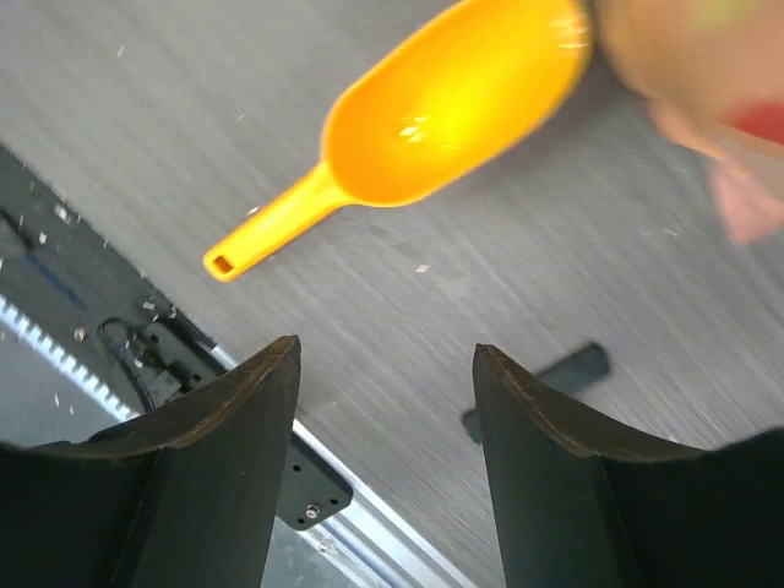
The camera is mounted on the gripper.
**Would a 300 mm advance of the TCP along its approach vector fall short of the yellow scoop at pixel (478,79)?
A. Yes
B. No**
B. No

**Is the yellow scoop to the gripper's left or to its right?
A. left
B. right**
B. right

